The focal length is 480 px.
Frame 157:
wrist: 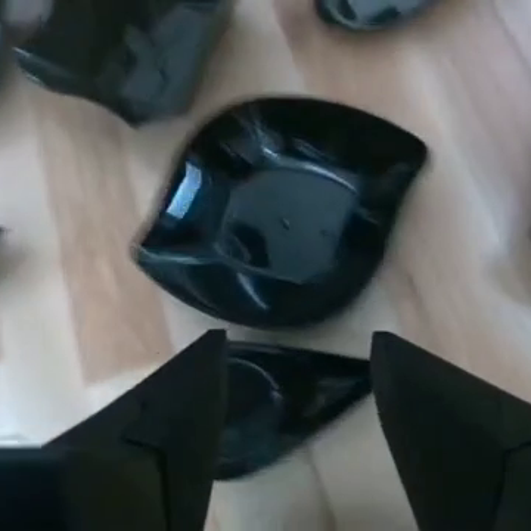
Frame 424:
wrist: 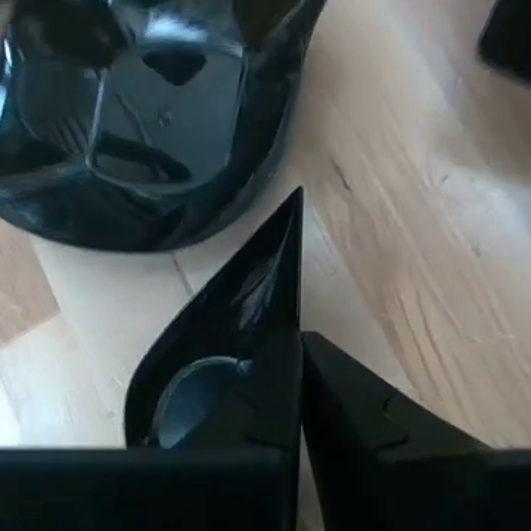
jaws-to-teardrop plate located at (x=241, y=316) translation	Left by 1.4 centimetres / up by 0.1 centimetres / forward by 1.6 centimetres.
